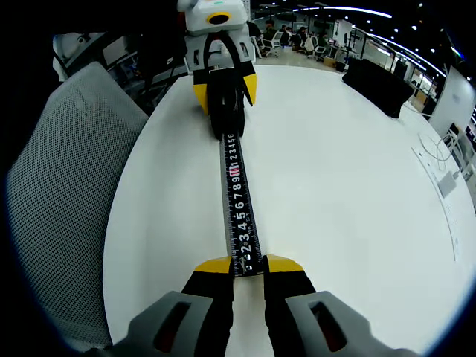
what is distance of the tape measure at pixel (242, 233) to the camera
13 centimeters.

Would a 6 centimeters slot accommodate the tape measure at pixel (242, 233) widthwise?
Yes.

